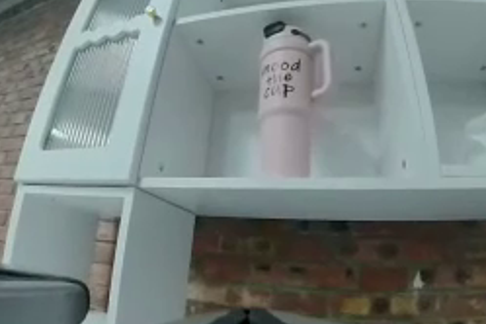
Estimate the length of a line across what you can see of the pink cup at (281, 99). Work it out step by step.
Physical span ≈ 8.0 cm
Opposite edges: (258, 98), (312, 101)
Span in the image = √((312 − 258)² + (101 − 98)²) = 54 px
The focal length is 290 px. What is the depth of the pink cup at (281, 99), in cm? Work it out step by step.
Depth = focal length × physical span ÷ span in the image = 290 × 8.0 ÷ 54 = 43.0 cm
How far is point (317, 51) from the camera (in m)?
0.441
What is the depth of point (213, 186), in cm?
38.3
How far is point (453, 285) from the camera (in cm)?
51.4
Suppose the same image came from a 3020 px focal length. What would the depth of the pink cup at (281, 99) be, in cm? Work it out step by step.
Depth = focal length × physical span ÷ span in the image = 3020 × 8.0 ÷ 54 = 447.4 cm
